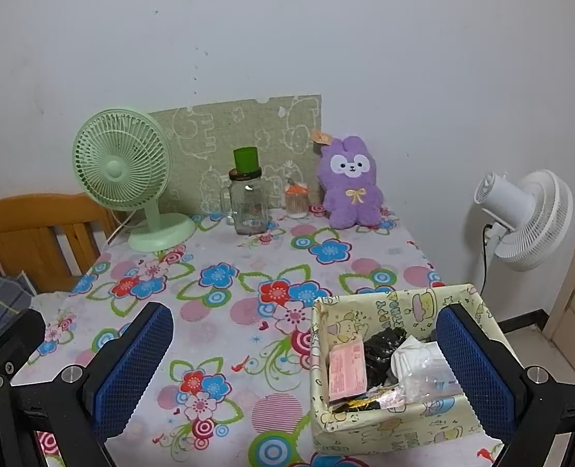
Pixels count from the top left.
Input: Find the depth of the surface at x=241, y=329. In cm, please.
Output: 45.2
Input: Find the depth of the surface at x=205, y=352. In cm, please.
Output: 41.2
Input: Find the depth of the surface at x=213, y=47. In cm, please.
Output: 64.2
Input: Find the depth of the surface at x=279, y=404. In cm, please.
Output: 33.5
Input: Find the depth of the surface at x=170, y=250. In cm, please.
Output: 67.4
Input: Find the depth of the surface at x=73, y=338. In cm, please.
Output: 42.7
